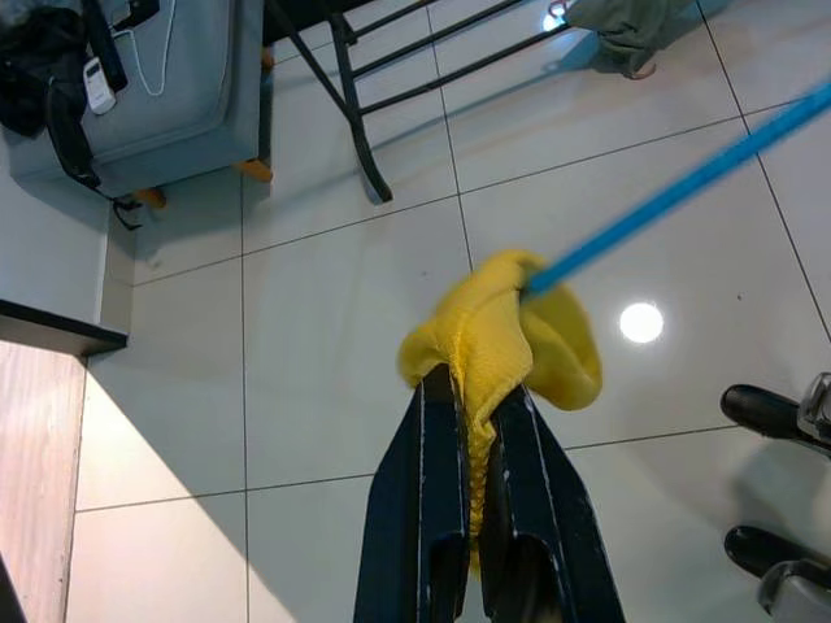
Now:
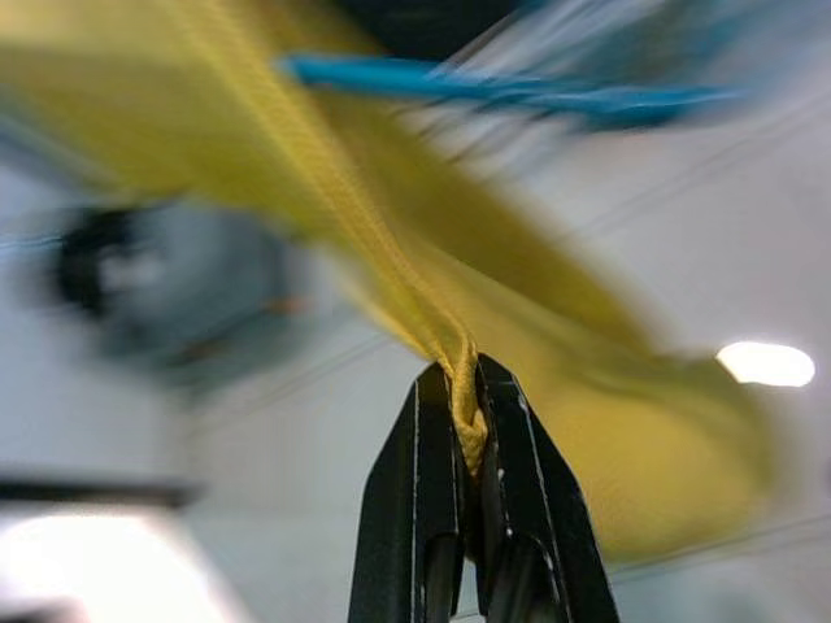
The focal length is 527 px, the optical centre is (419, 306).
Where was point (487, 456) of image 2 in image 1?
on the gripper
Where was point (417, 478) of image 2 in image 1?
on the gripper
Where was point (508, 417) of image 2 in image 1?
on the gripper
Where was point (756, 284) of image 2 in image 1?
[712, 228]
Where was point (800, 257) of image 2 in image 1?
[752, 212]
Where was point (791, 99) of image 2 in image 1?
[784, 70]
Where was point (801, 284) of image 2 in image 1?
[746, 235]
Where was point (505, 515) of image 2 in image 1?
on the gripper
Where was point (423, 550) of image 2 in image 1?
on the gripper
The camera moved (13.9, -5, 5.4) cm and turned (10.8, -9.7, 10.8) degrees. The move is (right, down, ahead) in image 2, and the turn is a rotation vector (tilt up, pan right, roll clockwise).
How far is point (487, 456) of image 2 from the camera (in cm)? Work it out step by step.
Match in image 1: it moves with the camera, so can't triangulate
Depth: about 7.8 cm
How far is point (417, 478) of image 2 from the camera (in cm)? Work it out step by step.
Match in image 1: it moves with the camera, so can't triangulate
Depth: about 7.3 cm
